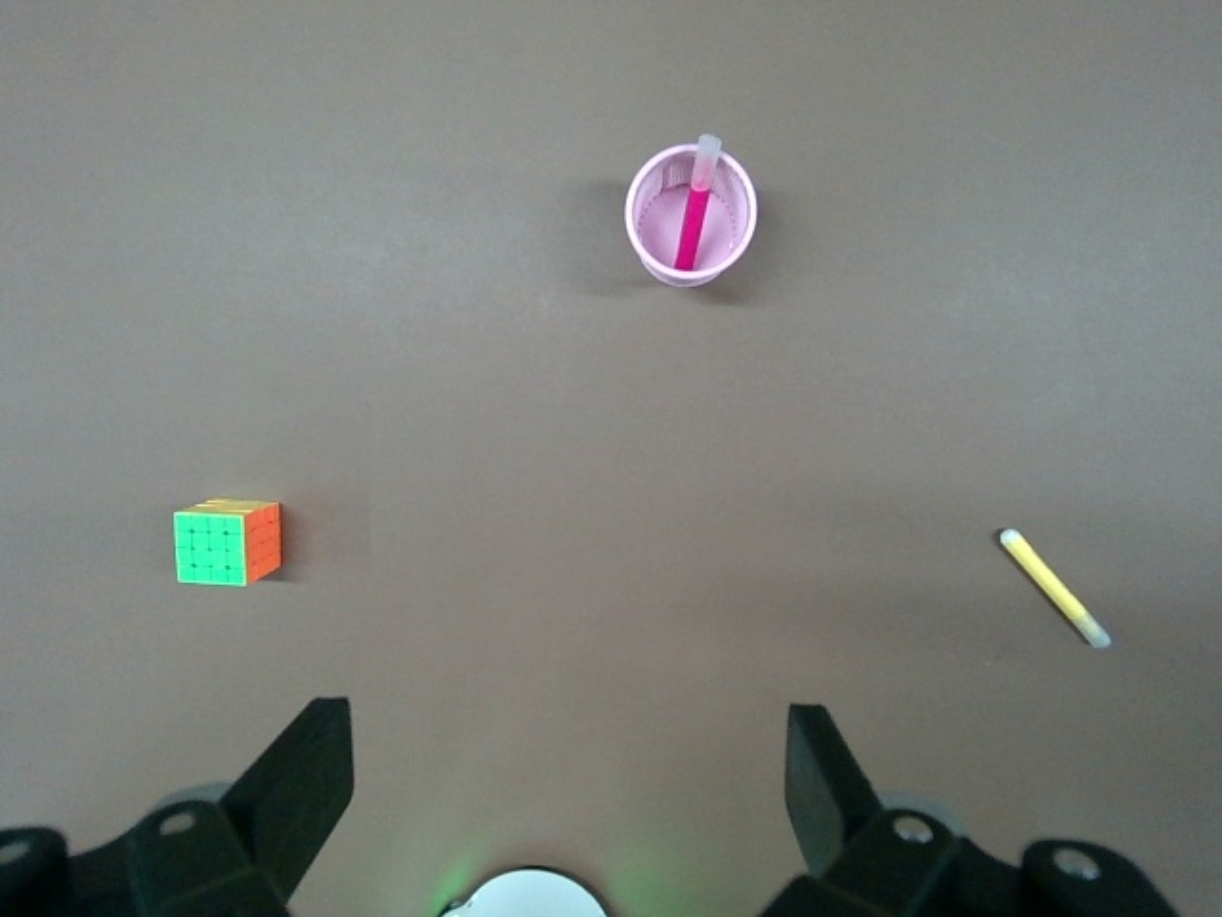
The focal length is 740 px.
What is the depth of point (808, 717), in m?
0.155
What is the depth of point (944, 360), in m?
0.605
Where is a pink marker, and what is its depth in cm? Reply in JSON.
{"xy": [711, 148], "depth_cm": 48.7}
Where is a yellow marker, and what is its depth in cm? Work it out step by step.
Pixel: (1012, 539)
Opposite edges: (1004, 531), (1106, 647)
Size in the image = √((1106 - 1004)² + (647 - 531)²) = 154 px
True size ≈ 13.6 cm
Distance from the camera = focal length · true size / size in the image = 740 · 13.6 / 154 = 65.4 cm
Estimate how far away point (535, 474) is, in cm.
63.6
